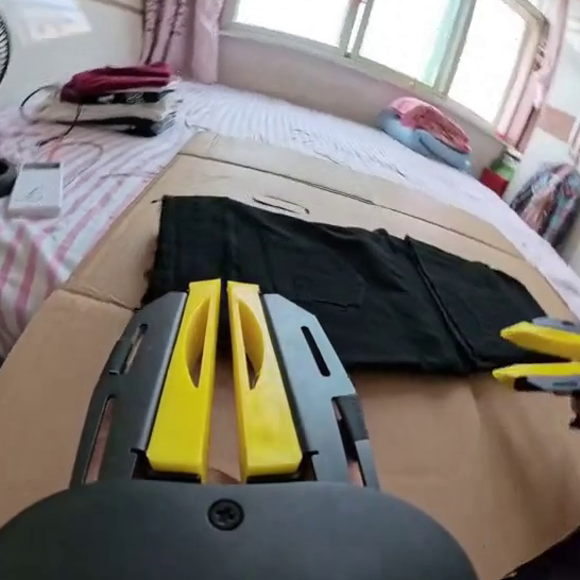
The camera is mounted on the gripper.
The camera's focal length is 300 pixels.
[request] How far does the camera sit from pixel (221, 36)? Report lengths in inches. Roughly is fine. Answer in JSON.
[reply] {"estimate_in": 76}
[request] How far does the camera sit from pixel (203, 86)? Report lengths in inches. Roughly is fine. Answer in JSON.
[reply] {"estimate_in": 74}
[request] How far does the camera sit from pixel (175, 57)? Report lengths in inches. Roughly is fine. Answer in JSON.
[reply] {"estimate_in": 75}
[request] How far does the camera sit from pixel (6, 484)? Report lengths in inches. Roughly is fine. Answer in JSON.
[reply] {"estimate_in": 6}
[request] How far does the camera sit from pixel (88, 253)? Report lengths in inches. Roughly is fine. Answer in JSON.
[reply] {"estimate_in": 15}
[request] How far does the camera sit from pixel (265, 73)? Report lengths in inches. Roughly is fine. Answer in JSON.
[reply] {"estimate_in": 87}
